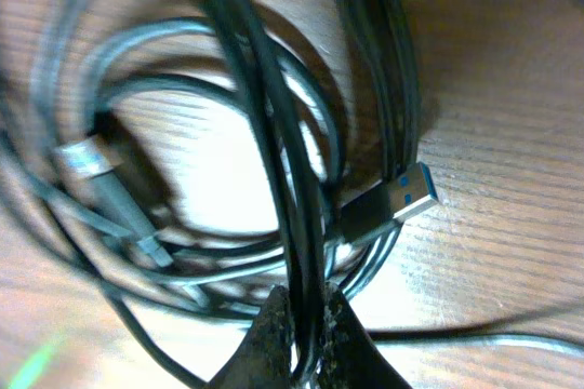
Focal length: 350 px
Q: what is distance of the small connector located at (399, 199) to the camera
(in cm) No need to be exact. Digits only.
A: 10
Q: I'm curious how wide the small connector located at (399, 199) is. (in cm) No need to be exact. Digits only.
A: 1
